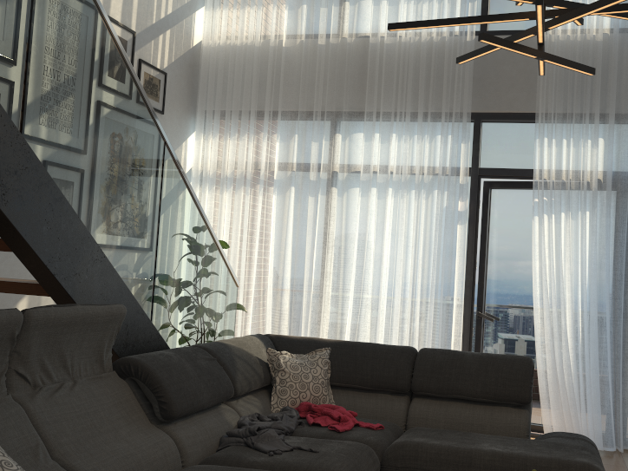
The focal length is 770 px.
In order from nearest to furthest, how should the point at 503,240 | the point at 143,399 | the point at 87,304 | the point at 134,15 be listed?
the point at 87,304 → the point at 143,399 → the point at 134,15 → the point at 503,240

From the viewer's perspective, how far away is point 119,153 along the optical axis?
3.43 metres

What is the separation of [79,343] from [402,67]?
3893 millimetres

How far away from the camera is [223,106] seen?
6491 millimetres

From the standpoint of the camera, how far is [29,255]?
2873 millimetres

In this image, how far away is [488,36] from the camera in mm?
2594

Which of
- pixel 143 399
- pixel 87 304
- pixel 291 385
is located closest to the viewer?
pixel 87 304

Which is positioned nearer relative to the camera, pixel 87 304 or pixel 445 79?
pixel 87 304

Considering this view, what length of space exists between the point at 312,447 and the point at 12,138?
1.73 meters

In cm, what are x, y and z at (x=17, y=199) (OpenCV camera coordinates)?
(-104, -13, 274)

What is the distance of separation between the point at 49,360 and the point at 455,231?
3.82 m

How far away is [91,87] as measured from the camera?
3203 mm

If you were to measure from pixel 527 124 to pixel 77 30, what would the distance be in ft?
12.9

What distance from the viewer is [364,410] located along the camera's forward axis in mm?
4207

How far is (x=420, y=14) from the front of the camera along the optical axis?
6.10 meters

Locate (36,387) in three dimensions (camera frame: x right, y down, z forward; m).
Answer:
(-0.96, 0.53, 2.71)

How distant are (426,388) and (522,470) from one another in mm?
922

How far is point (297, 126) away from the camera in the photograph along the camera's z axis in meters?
6.38

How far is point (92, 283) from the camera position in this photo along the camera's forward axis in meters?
3.21

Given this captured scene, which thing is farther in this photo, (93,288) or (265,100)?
(265,100)

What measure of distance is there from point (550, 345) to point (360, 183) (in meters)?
1.90

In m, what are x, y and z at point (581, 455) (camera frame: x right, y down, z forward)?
(1.21, 1.00, 3.44)
